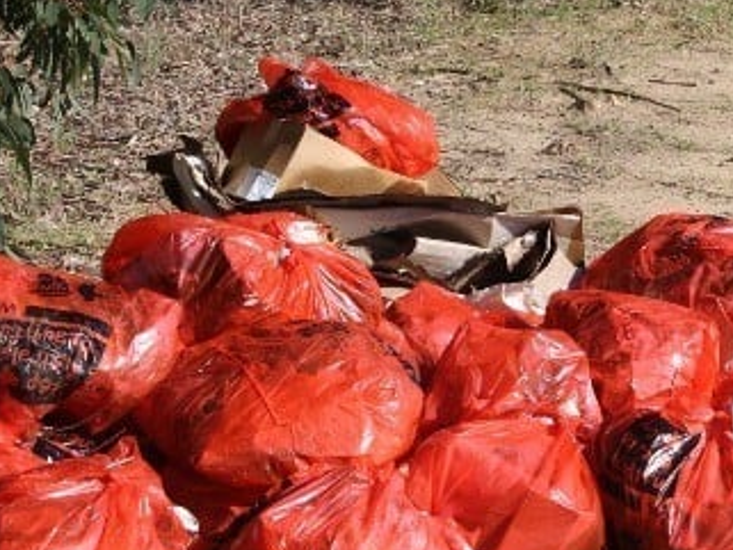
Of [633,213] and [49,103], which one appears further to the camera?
[633,213]

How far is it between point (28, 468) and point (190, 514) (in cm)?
40

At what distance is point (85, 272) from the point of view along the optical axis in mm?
7659

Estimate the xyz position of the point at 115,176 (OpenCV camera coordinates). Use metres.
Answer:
(-1.07, -0.42, 9.18)

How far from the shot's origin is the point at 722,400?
5.43 m

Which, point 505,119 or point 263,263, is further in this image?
point 505,119

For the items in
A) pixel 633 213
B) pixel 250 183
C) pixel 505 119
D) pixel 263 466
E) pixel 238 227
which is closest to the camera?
pixel 263 466

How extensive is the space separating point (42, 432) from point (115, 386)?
21cm

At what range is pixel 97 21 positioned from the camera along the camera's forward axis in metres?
6.10

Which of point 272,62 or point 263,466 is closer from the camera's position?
point 263,466

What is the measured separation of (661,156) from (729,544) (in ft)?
17.2

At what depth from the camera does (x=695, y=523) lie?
4979 mm

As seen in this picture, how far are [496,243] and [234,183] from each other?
40.6 inches

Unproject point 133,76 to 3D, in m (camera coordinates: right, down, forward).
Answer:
(-0.69, -0.59, 6.33)

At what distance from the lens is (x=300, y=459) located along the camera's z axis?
482 centimetres

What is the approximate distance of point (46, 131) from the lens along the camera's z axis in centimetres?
982

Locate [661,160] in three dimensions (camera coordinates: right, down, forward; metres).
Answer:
(1.38, -0.53, 9.95)

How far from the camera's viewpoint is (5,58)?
22.7 ft

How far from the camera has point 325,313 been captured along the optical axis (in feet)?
18.5

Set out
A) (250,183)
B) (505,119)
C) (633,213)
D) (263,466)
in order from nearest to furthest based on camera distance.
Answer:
1. (263,466)
2. (250,183)
3. (633,213)
4. (505,119)

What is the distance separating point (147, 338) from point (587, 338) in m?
1.16

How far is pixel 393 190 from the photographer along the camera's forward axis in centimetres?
719

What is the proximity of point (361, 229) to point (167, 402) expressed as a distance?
6.19 feet
